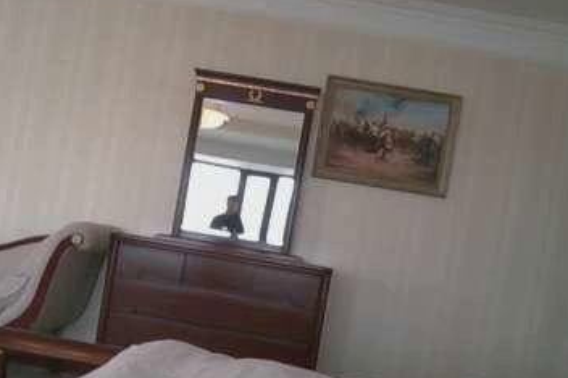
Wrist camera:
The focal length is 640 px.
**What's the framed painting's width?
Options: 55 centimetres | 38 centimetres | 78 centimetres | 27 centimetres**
78 centimetres

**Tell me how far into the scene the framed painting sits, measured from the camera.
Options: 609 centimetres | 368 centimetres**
368 centimetres

